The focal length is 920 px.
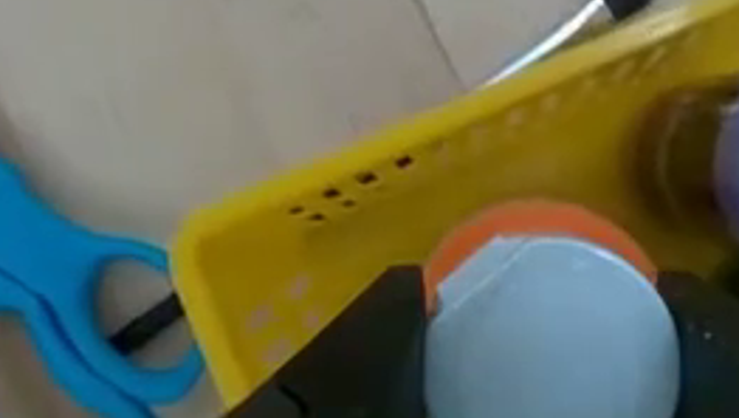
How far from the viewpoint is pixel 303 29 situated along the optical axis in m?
0.207

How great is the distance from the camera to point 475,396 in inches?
3.70

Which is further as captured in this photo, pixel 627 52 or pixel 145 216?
pixel 145 216

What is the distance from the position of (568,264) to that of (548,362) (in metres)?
0.010

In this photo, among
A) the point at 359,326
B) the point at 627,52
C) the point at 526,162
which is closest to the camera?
the point at 359,326

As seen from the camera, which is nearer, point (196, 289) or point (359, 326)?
point (359, 326)

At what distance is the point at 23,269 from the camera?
0.203 m

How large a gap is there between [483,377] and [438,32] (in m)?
0.125

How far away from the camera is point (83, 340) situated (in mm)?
202

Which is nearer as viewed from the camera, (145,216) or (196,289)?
(196,289)

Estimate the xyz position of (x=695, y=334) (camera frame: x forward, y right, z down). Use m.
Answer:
(0.086, 0.031, 0.012)

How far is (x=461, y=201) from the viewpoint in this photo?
0.204 meters

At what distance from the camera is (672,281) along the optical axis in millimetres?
101

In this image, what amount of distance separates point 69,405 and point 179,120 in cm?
6.8

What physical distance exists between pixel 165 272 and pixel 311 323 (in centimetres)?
3.5

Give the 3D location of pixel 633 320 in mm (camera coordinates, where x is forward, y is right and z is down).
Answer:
(91, 27, 11)

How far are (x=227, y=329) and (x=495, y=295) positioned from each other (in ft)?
0.234

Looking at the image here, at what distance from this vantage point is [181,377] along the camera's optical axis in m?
0.202

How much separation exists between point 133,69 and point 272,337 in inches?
2.97

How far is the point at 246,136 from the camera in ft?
0.686

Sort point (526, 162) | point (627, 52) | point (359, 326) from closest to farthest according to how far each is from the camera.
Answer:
1. point (359, 326)
2. point (627, 52)
3. point (526, 162)

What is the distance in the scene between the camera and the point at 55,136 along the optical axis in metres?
0.211

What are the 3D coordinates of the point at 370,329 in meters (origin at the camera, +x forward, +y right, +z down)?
(0.087, 0.000, 0.011)
